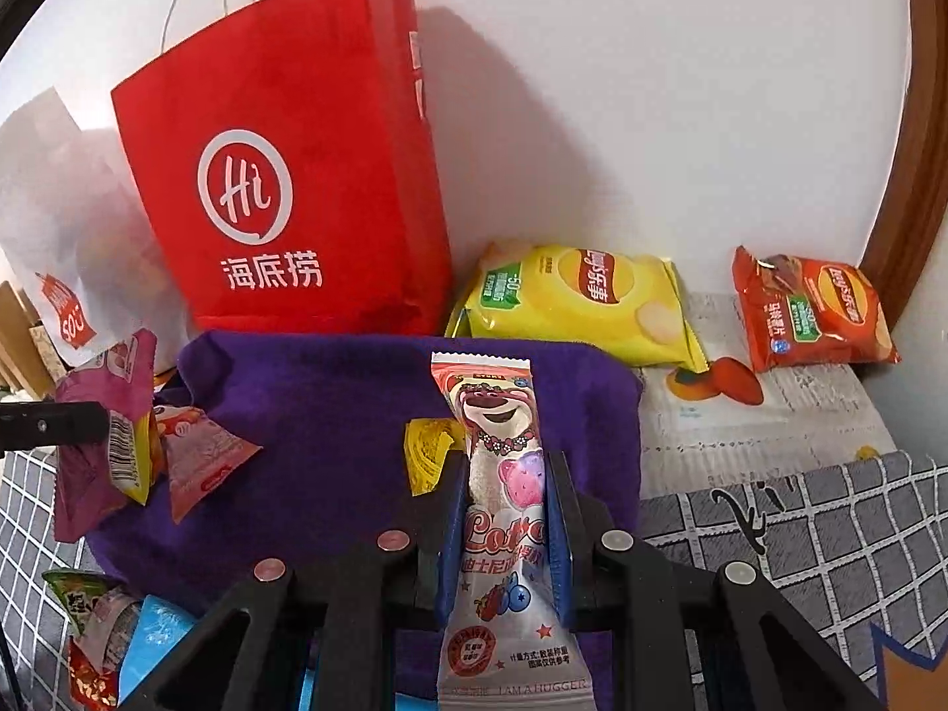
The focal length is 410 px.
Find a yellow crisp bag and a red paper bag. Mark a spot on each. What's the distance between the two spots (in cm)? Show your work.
Yellow crisp bag: pixel (583, 307), depth ≈ 28.1 cm
Red paper bag: pixel (285, 173), depth ≈ 19.7 cm
Difference in the image plane ≈ 19.9 cm
Depth difference = 28.1 − 19.7 = 8.4 cm
Straight-line distance = √(difference in the image plane² + depth difference²) = √(19.9² + 8.4²) = 21.6 cm
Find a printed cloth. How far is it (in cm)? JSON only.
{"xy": [748, 426], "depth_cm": 24.4}
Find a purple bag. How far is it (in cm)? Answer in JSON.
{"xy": [339, 412], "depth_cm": 25.9}
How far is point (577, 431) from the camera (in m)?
0.223
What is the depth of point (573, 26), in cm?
21.7
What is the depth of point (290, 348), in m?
0.277
